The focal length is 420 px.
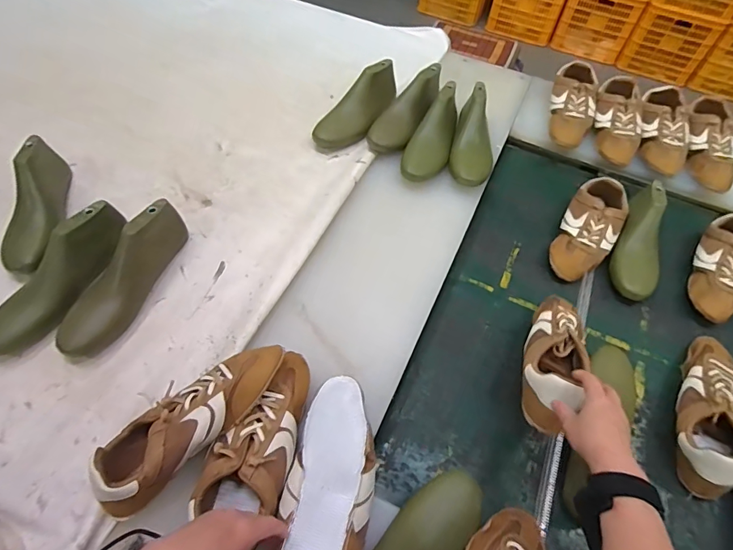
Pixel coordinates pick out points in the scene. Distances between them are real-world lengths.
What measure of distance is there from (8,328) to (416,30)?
3.868ft

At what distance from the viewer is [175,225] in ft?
2.406

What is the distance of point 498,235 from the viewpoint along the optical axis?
87.4 cm

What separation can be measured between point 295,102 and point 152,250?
0.520m

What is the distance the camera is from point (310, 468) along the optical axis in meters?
0.522

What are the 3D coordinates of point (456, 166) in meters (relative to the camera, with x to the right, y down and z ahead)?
(0.192, -0.229, 0.900)

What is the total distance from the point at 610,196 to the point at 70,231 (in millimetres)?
986

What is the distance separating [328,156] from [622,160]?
638 millimetres

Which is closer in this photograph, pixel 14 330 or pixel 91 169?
pixel 14 330

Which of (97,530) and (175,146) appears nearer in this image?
(97,530)

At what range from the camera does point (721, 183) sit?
2.890 feet

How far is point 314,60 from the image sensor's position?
1.098m

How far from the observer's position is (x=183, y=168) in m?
0.865

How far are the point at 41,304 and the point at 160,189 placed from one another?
11.61 inches

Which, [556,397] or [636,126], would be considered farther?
[636,126]

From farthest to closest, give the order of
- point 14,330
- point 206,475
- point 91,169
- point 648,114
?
point 648,114
point 91,169
point 14,330
point 206,475

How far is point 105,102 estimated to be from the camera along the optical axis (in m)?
0.903

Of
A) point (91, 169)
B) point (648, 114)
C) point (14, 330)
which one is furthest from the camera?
point (648, 114)

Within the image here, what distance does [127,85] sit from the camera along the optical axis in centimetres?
91.4

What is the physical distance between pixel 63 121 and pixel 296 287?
0.623m

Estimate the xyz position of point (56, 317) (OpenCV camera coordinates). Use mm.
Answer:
(-473, 65, 651)

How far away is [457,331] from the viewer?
75.1cm

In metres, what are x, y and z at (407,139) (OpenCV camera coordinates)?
(0.089, -0.290, 0.907)
